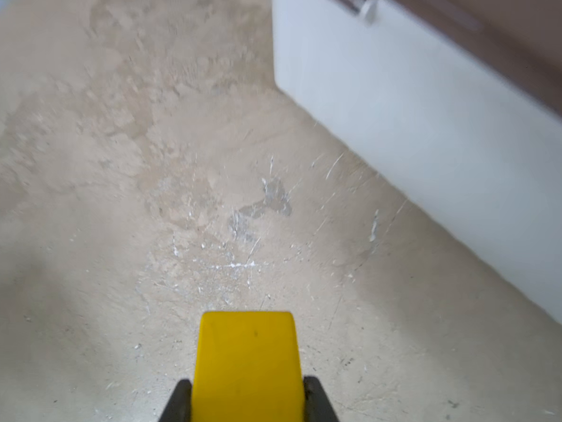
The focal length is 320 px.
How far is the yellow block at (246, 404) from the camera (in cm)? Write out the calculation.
Physical size: about 2.9 cm
Edges: (191, 404), (304, 404)
Size in the image = 304 - 191 = 113 px
Distance = focal length * physical size / size in the image = 320 * 2.9 / 113 = 8.2 cm
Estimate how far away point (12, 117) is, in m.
0.305
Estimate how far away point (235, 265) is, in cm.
25.6
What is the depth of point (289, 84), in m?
0.266
